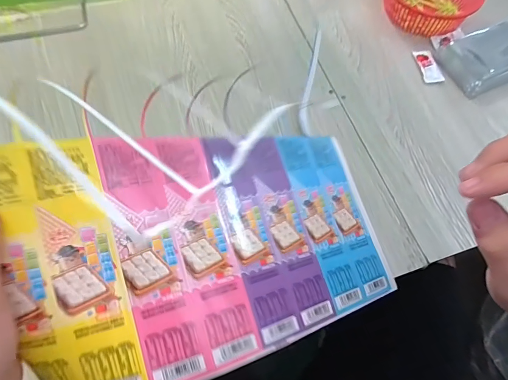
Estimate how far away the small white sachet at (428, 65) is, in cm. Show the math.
Opposite edges: (422, 50), (436, 83)
True size ≈ 4.9 cm
Apparent size = √((436 - 422)² + (83 - 50)²) = 36 px
Focal length ≈ 350 px
Distance from the camera = focal length × true size / apparent size = 350 × 4.9 / 36 = 47.6 cm
